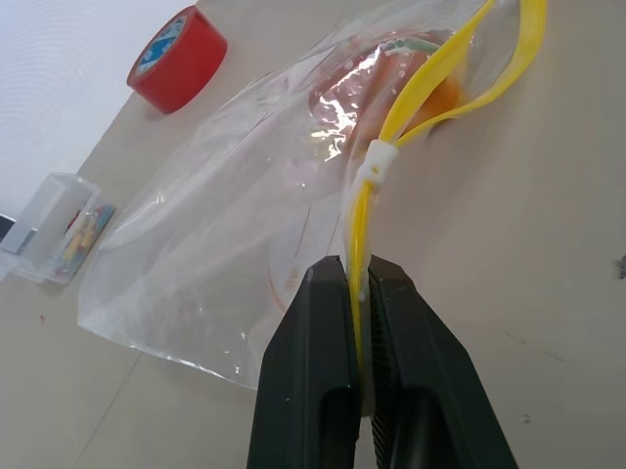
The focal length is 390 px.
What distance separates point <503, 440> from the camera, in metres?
0.056

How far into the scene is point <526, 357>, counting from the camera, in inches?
4.5

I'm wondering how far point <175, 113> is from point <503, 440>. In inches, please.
18.1

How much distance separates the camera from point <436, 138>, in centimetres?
17.0

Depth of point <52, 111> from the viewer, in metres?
0.665

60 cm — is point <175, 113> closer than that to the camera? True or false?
True

